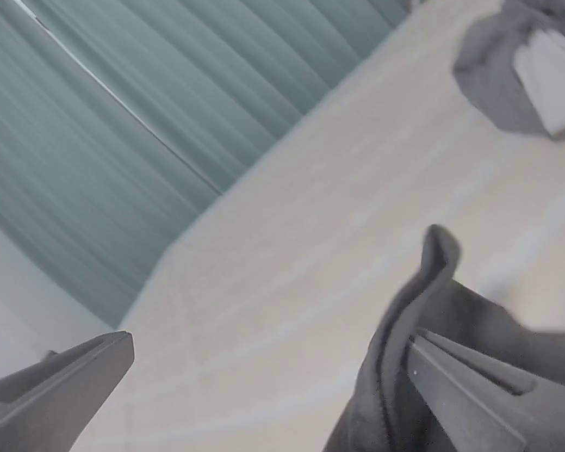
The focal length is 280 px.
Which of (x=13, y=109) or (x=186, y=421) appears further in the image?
(x=13, y=109)

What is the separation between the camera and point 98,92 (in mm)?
1203

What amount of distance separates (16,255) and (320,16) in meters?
2.59

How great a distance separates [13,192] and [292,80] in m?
2.01

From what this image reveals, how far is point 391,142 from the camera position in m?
0.36

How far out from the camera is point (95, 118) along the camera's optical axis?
1.27 meters

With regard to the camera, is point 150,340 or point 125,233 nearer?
point 150,340

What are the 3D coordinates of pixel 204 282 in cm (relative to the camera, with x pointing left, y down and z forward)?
(16.4, 12.1, 58.4)

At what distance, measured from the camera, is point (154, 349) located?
510 mm

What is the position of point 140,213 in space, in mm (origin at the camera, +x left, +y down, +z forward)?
(847, -62, 1560)

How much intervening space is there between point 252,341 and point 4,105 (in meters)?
2.10

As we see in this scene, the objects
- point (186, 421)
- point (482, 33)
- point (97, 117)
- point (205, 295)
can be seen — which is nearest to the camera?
point (482, 33)

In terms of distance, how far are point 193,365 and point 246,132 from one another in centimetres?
118.0

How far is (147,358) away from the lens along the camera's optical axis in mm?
505

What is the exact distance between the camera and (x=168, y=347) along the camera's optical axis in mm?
462

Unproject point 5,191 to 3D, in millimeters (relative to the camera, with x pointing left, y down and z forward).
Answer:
(1967, -193, 1441)

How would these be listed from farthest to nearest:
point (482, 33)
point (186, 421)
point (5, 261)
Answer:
1. point (5, 261)
2. point (186, 421)
3. point (482, 33)

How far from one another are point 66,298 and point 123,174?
4.078 ft

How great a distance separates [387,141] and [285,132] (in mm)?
1029

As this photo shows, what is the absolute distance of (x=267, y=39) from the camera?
1128 millimetres

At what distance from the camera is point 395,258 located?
228 mm

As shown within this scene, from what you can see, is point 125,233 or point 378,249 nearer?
point 378,249

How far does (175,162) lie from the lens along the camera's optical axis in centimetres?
141.3
